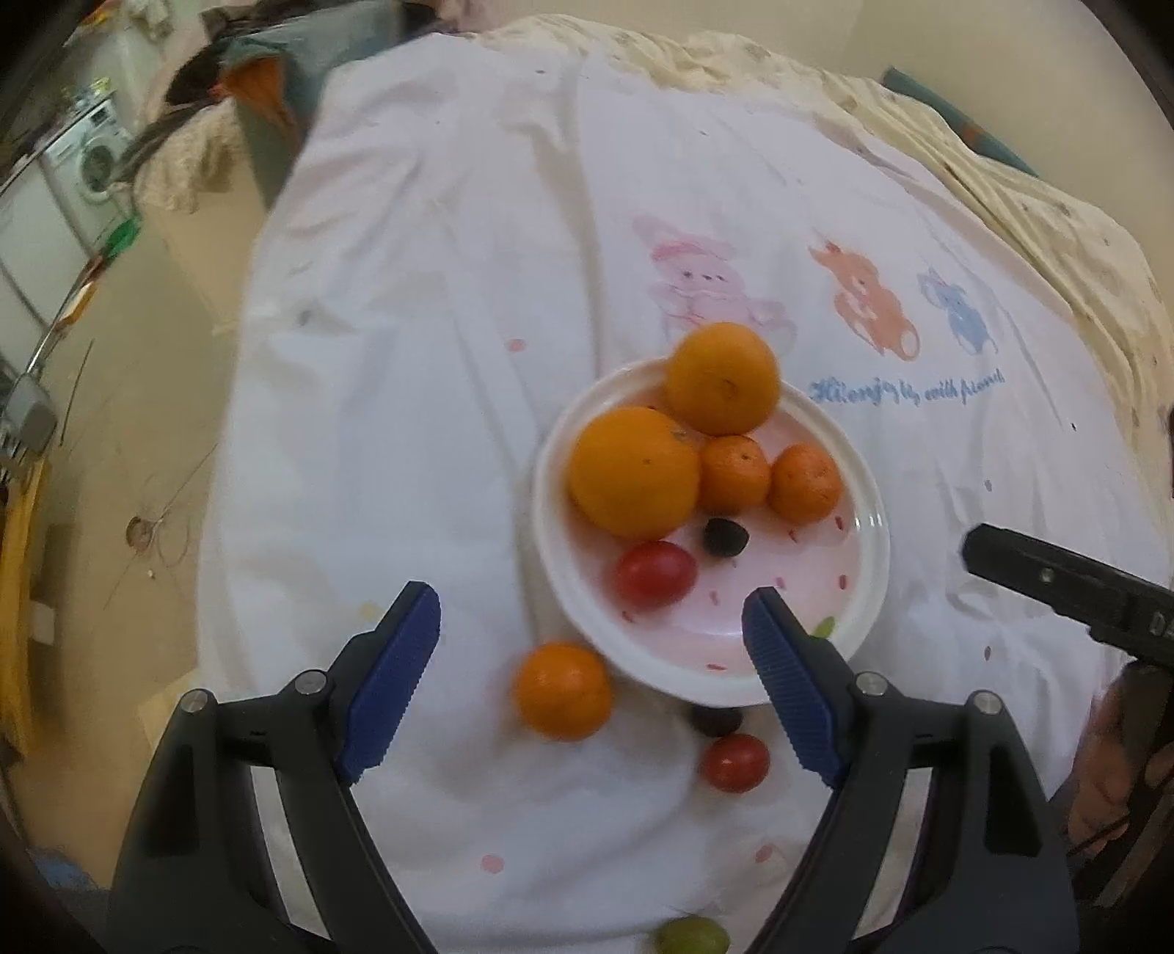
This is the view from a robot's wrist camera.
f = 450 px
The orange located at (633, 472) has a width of 6 centimeters.
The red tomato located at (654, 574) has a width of 3 centimeters.
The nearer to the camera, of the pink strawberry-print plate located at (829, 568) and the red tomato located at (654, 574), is the red tomato.
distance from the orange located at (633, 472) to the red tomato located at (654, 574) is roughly 5 centimeters
